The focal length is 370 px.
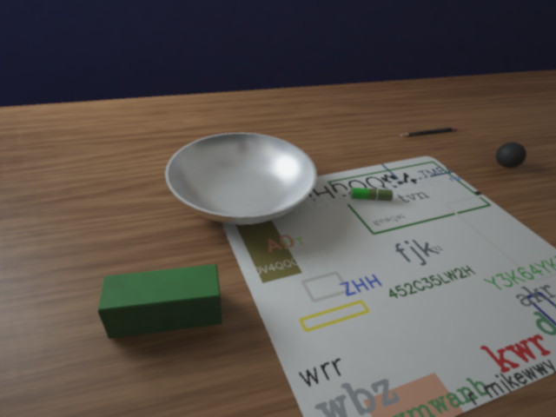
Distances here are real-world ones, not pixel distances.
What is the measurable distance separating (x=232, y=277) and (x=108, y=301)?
0.389 feet

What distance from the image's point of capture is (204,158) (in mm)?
482

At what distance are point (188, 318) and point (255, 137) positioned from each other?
0.274m

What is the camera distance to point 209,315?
30.8cm

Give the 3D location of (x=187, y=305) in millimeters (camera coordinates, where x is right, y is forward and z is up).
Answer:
(-73, 293, -78)

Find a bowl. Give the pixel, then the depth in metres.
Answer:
(241,177), 0.486 metres

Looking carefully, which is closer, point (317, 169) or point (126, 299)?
point (126, 299)

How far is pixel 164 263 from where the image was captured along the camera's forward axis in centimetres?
36.8

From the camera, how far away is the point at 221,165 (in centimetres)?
49.1

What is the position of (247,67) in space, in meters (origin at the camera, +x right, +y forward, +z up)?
(-0.071, 0.840, 0.322)

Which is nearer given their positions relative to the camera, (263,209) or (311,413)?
(311,413)

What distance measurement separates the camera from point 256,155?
1.643ft

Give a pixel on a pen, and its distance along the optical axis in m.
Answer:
(430, 132), 0.619 m

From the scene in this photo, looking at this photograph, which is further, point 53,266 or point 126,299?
point 53,266

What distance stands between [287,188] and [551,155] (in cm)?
43.0

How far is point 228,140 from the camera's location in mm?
497

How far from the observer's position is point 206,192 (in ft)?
1.494

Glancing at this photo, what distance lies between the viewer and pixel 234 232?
0.410 metres

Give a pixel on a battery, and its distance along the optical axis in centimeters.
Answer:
(371, 194), 46.4 centimeters

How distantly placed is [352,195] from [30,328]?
36.1cm

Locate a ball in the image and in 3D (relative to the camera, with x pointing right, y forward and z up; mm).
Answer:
(511, 155), at (322, 533, 74)
